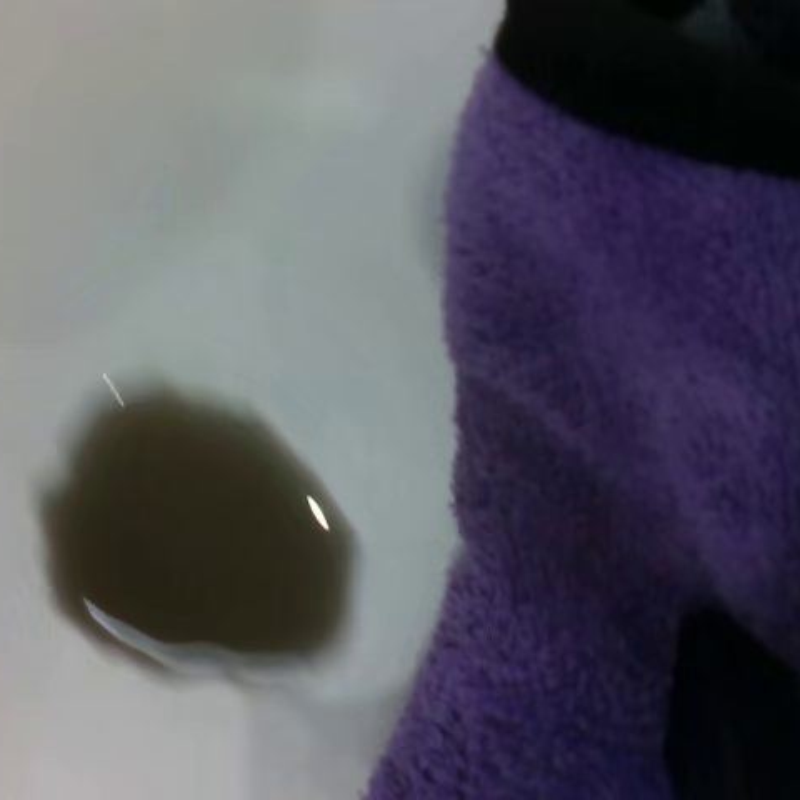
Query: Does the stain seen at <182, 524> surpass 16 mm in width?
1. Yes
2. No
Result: 1
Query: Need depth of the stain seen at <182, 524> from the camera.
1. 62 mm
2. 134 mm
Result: 2
